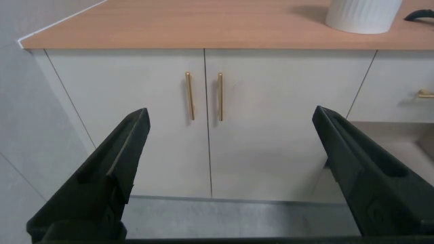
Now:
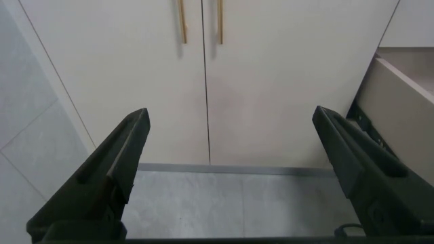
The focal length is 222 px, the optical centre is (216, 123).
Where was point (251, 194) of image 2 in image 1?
[247, 222]
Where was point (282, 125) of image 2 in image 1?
[272, 170]
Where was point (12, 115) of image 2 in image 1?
[56, 174]
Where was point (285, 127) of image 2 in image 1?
[274, 171]
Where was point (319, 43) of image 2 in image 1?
[299, 117]
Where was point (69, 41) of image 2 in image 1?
[99, 114]
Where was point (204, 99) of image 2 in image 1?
[207, 152]
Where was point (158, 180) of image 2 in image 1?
[166, 209]
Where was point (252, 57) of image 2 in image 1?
[246, 125]
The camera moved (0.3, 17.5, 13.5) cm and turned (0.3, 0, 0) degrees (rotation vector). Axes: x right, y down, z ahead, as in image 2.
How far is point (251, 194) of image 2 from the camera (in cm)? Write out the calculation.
Same point in image 1: (247, 222)
Lens distortion: small
Corrected for the turn = (247, 222) rotated by (-0.3, 0, 0) degrees = (247, 223)
Parallax in y = 223 - 194 = 29 px
Pixels from centre = 223 - 123 = 100 px
Depth = (focal length * move down - pixels from centre * move ahead) / parallax = (222 * 17.5 - 100 * 13.5) / 29 = (3885 - 1350) / 29 = 2535 / 29 = 87.4 cm
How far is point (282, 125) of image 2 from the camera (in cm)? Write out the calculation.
Same point in image 1: (272, 170)
Lens distortion: small
Corrected for the turn = (272, 170) rotated by (-0.3, 0, 0) degrees = (272, 171)
Parallax in y = 171 - 125 = 46 px
Pixels from centre = 171 - 123 = 48 px
Depth = (focal length * move down - pixels from centre * move ahead) / parallax = (222 * 17.5 - 48 * 13.5) / 46 = (3885 - 648) / 46 = 3237 / 46 = 70.4 cm
